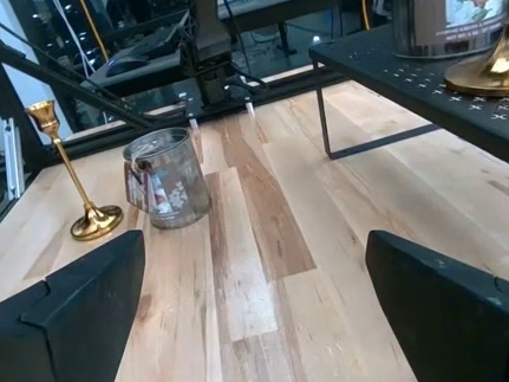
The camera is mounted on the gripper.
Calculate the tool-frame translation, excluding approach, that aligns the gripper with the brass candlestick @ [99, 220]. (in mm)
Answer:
Go 169 mm to the left and 154 mm down.
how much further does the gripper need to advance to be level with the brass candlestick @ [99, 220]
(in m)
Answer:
About 0.324 m.
